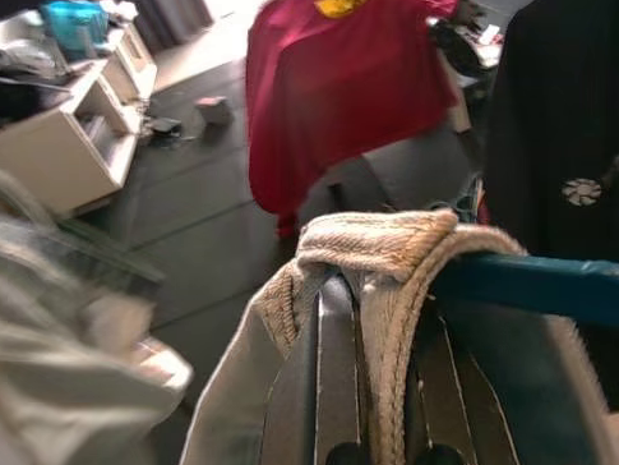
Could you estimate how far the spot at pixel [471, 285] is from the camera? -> 90 mm
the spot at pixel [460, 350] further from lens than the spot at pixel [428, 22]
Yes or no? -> no
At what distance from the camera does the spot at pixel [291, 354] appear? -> 81 mm
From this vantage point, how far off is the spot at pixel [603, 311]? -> 74 mm
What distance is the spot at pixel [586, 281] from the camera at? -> 74 mm
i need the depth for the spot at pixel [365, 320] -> 84 mm
